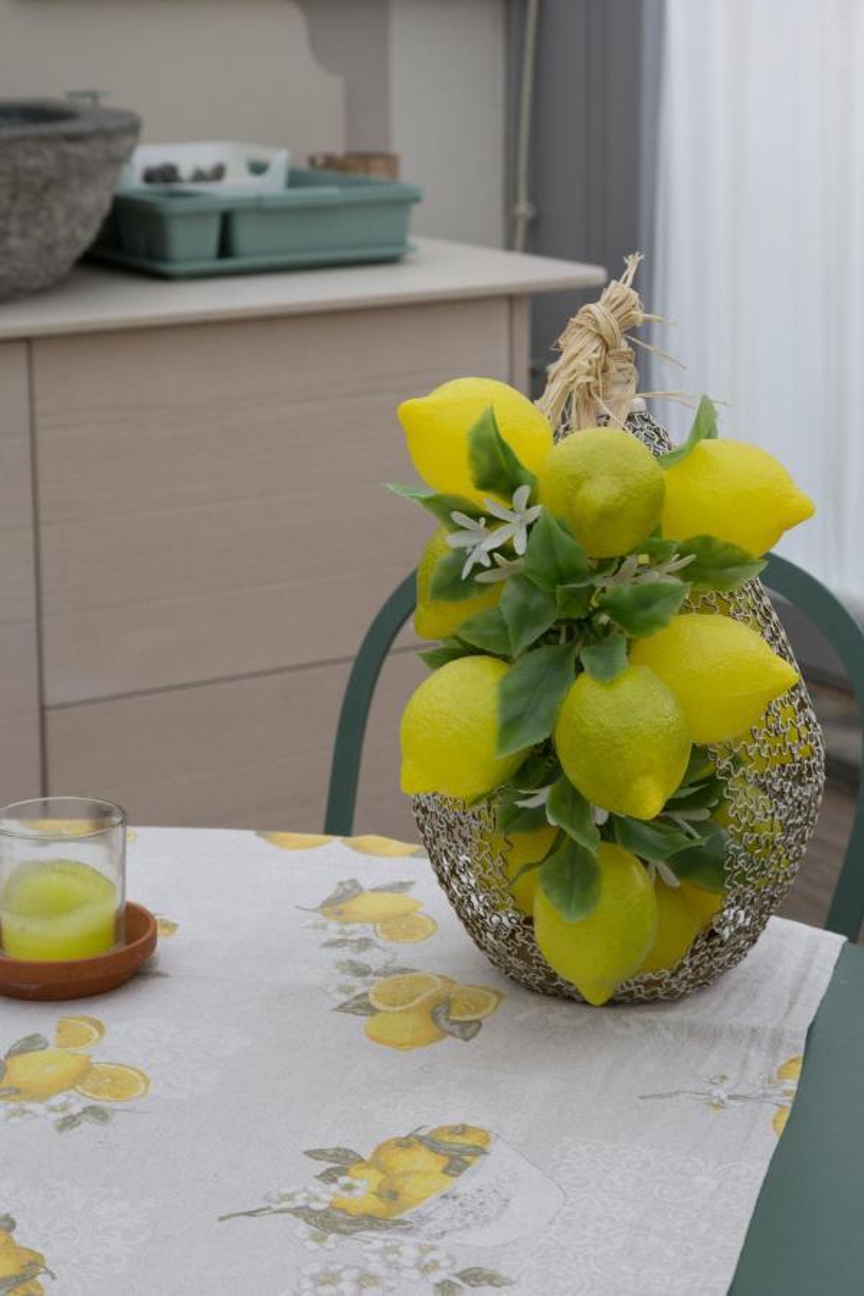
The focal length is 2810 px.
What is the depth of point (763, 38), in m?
3.577
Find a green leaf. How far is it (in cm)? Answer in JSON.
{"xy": [533, 696], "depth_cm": 148.3}
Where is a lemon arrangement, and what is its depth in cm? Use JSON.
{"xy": [601, 678], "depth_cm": 146.3}
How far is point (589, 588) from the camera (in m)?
1.486
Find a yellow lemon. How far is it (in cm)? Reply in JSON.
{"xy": [602, 929], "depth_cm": 150.7}
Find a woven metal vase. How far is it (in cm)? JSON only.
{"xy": [755, 828], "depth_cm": 156.1}
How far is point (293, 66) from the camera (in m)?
3.864
